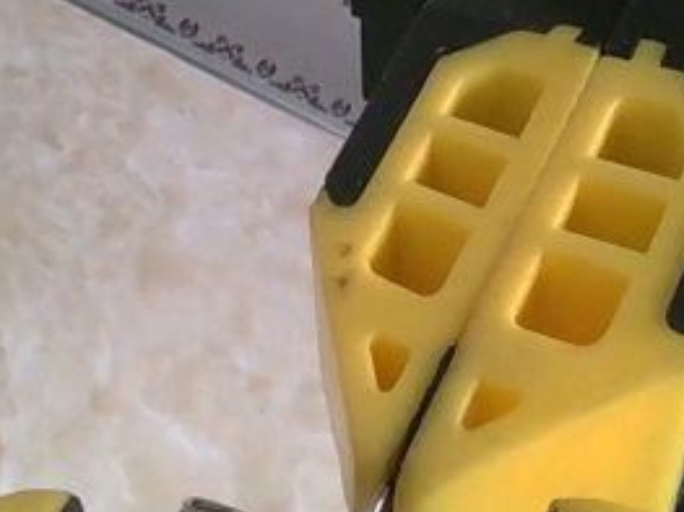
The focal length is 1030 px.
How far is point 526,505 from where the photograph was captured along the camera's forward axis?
0.379ft

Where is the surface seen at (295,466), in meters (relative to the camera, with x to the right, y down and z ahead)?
(-0.020, 0.090, 0.450)

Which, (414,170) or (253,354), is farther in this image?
(253,354)

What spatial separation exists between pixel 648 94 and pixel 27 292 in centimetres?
35.5

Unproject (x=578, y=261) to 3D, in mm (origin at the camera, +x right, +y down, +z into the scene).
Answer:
(27, 0, 118)

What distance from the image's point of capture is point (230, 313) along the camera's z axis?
488 millimetres

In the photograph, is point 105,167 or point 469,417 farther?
point 105,167

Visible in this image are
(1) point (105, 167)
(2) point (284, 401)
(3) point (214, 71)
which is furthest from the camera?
(3) point (214, 71)

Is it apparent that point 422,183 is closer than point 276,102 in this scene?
Yes

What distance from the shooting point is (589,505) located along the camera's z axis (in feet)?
0.293

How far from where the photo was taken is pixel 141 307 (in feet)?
1.514

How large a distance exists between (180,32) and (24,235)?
276 millimetres

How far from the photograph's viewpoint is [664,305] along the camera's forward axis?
0.372 feet

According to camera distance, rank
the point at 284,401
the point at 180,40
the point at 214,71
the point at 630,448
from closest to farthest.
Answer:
the point at 630,448
the point at 284,401
the point at 214,71
the point at 180,40

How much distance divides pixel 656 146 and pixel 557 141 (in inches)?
0.49

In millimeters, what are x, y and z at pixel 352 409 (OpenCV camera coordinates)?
(1, 17, 117)

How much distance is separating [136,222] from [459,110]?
1.236 feet

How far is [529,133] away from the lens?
12.7 cm

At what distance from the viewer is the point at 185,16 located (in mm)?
679

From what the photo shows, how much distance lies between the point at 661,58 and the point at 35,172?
39.9 cm

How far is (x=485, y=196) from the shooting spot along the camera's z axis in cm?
12.9

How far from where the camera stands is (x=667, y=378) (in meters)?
0.110

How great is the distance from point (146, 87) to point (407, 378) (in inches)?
18.69
